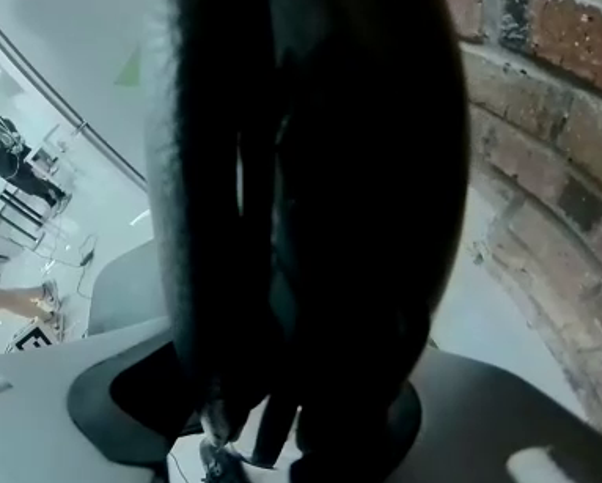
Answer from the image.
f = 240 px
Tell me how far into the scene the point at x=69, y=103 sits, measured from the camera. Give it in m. 0.38
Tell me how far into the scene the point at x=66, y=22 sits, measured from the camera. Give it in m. 0.24
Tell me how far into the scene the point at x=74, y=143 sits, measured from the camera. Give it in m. 2.55
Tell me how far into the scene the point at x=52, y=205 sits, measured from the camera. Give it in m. 2.15
